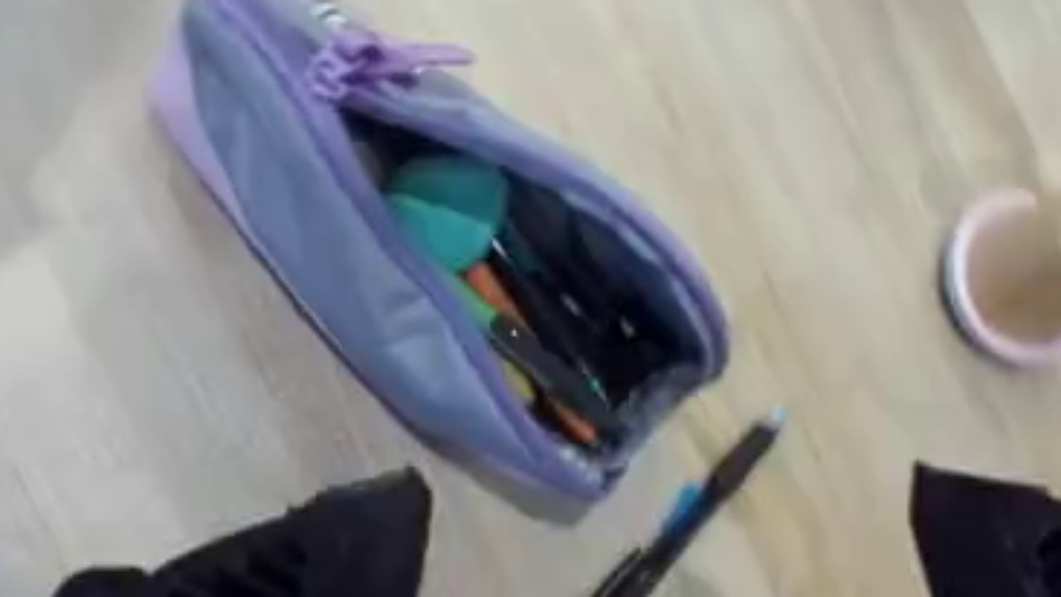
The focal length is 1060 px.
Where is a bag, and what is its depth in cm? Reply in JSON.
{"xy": [308, 108], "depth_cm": 30.8}
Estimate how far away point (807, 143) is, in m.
0.47
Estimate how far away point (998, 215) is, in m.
0.47
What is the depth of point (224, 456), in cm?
37.4
